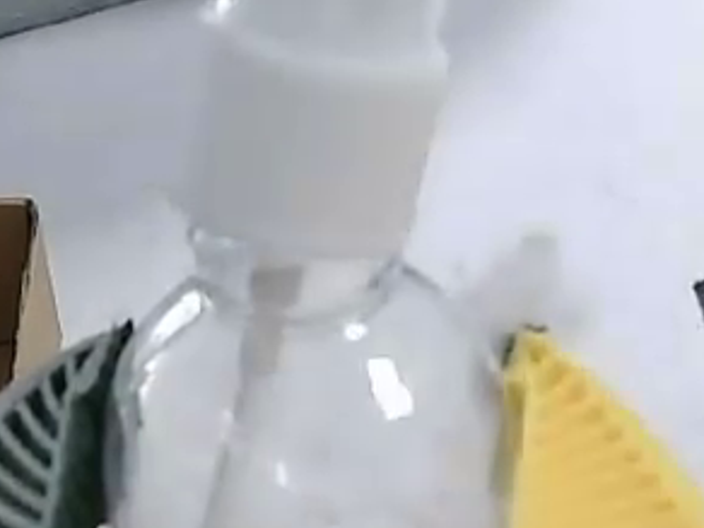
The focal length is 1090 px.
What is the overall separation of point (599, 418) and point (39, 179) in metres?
0.325

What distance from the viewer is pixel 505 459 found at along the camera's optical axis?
11.8 cm

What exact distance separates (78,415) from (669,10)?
46.3 centimetres

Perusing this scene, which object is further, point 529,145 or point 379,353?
point 529,145

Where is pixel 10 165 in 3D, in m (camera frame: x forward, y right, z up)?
(0.412, -0.132, 0.038)

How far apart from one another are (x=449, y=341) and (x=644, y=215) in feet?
0.933

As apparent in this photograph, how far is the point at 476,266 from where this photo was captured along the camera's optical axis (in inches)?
14.12

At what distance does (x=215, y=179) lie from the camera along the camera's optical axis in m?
0.100

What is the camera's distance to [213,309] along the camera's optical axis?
10.9 centimetres

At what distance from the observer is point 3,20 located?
18.29 inches

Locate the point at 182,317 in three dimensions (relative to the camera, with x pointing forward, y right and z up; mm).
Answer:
(112, -17, -5)

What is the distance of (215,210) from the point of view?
0.333 feet

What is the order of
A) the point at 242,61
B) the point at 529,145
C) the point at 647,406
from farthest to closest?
1. the point at 529,145
2. the point at 647,406
3. the point at 242,61

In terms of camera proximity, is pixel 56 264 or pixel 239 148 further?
pixel 56 264

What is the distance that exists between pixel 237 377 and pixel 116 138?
1.097 ft

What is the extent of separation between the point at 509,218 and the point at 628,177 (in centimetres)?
5.3

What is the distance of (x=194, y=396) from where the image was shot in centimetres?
10.8

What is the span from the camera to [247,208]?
10.0 cm

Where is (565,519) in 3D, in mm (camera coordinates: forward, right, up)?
(100, 18, -22)

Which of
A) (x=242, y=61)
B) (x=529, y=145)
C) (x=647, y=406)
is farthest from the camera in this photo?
(x=529, y=145)

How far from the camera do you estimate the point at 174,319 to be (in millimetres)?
113
